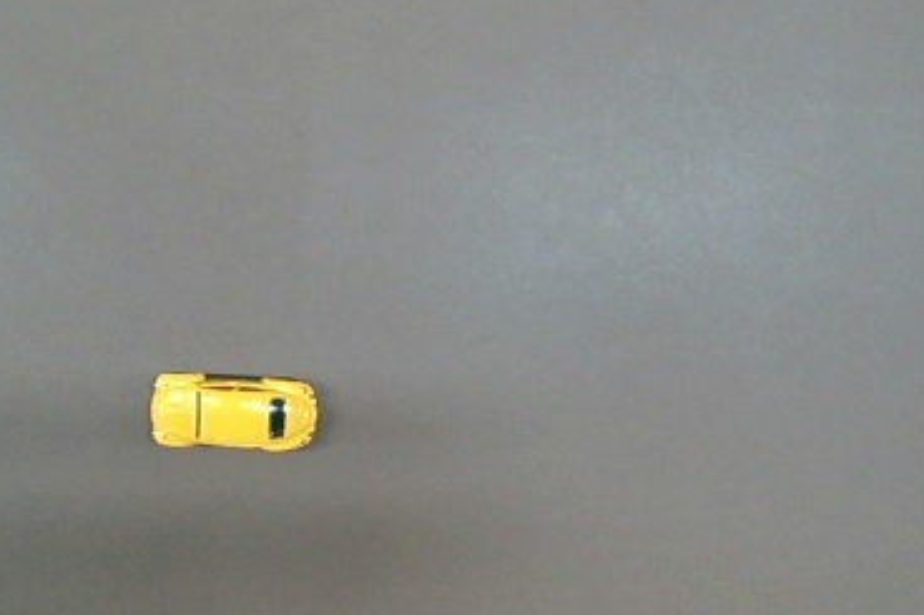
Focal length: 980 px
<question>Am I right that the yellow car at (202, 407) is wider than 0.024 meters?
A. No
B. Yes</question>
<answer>B</answer>
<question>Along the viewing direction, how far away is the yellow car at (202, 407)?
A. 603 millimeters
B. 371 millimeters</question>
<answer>A</answer>
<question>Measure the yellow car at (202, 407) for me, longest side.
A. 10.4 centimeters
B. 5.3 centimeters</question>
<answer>A</answer>
